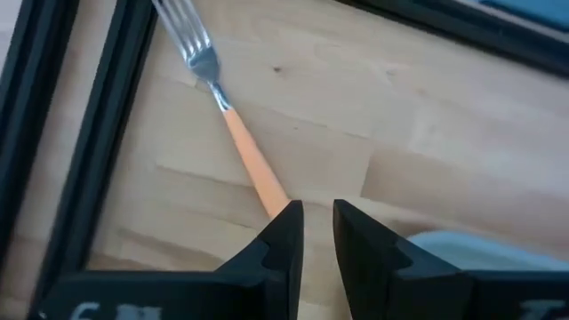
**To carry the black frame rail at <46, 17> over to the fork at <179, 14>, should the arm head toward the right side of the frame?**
Yes.

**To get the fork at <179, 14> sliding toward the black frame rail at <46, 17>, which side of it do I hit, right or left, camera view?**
Right.

